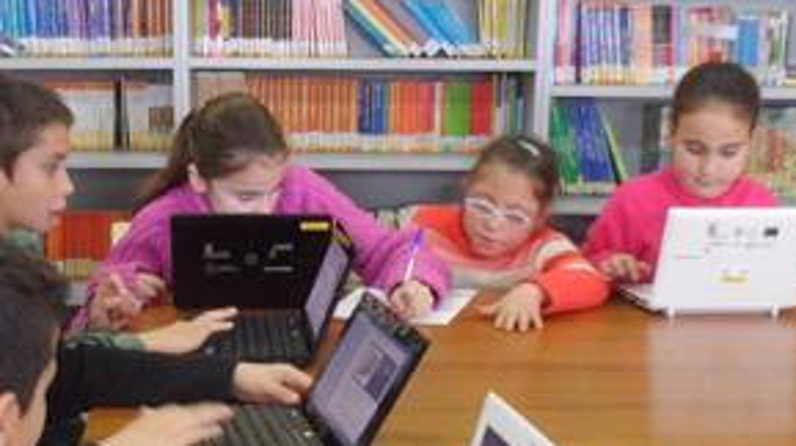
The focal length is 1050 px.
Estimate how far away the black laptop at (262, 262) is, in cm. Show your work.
Opposite edges: (169, 241), (335, 241)
Physical size ≈ 29.0 cm
Apparent size = 335 - 169 = 166 px
Depth = focal length * physical size / apparent size = 1050 * 29.0 / 166 = 183.4 cm
